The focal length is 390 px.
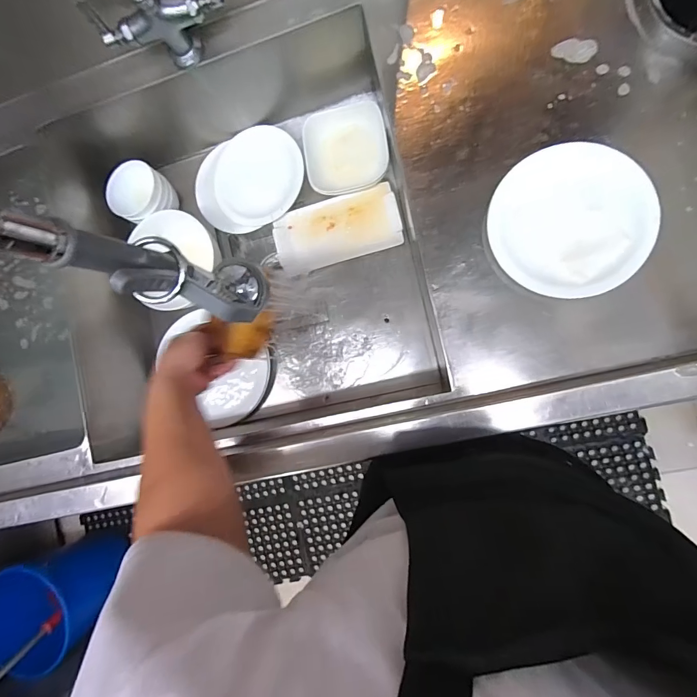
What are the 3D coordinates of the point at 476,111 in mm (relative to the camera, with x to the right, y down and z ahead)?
(170, -316, 520)

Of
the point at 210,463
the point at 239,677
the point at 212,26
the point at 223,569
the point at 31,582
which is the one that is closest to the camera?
the point at 239,677

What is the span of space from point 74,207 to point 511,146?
0.735 meters

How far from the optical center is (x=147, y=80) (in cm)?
64.8

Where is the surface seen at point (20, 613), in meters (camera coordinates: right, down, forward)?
(-1.050, 0.847, 1.245)

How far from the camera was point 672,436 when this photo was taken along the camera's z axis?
1197 mm

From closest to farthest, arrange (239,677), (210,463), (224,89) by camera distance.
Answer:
(239,677), (210,463), (224,89)

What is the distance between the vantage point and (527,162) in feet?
1.603

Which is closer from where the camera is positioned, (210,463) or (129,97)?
(210,463)

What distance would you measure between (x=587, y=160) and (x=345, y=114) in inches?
17.11

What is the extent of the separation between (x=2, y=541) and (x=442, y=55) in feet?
6.136

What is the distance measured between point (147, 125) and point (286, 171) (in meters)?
0.281

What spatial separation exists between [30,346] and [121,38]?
51.8 centimetres

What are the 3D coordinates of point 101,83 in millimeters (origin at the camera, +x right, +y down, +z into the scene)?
(-421, -453, 664)

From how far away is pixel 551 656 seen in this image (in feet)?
0.636

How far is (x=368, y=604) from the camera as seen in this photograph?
0.211 metres

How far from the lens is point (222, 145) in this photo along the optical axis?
750 millimetres

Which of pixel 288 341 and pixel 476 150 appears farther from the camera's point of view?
pixel 288 341

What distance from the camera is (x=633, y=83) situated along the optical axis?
1.619 feet

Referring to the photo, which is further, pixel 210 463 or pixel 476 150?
pixel 476 150

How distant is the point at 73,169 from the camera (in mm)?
744

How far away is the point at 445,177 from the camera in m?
0.532

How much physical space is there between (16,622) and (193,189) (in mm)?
1477
